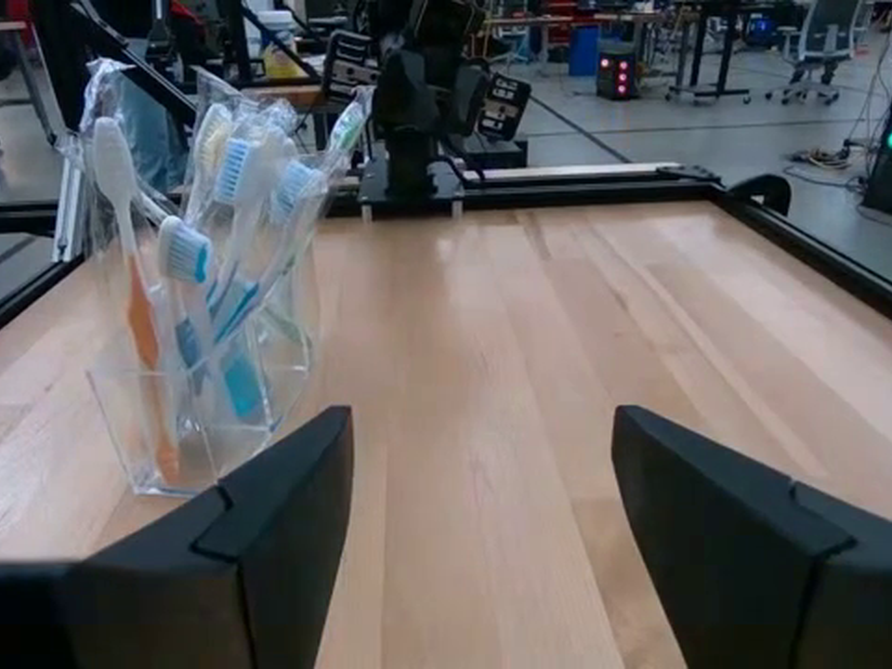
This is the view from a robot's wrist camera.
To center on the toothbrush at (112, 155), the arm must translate left.
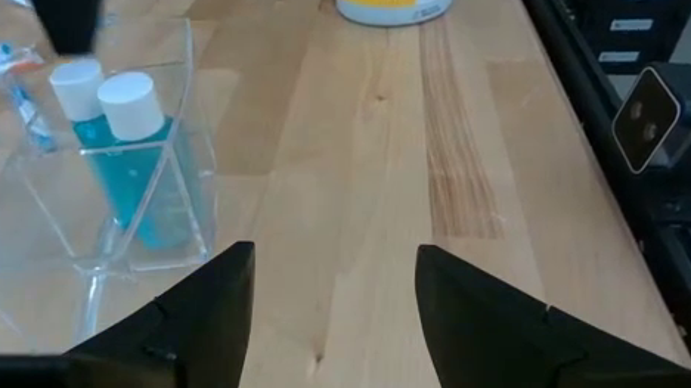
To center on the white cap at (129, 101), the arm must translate left.
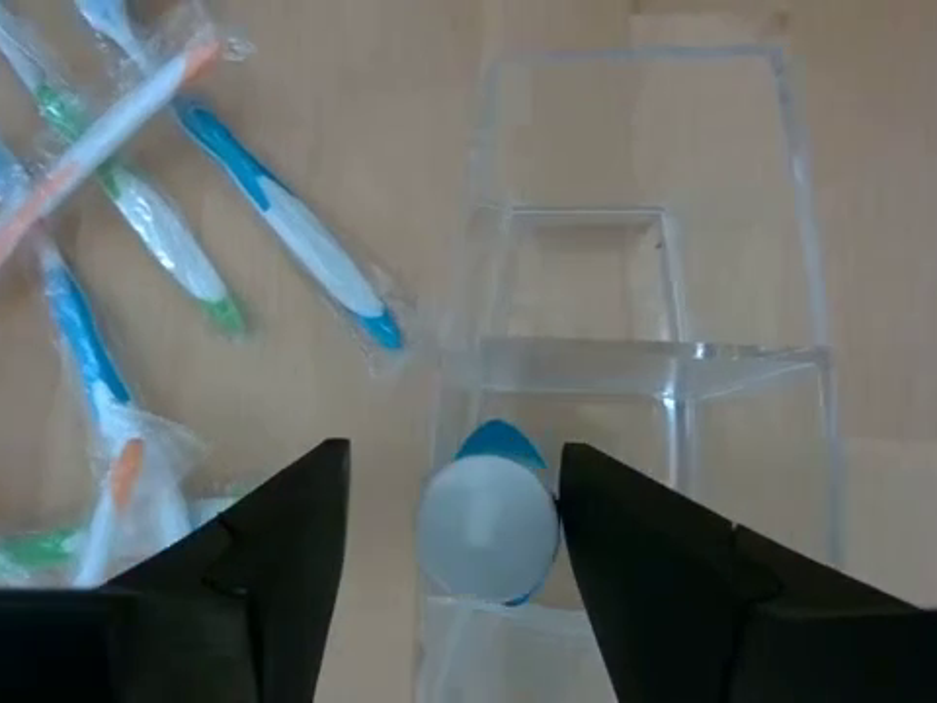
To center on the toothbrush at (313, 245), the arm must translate left.
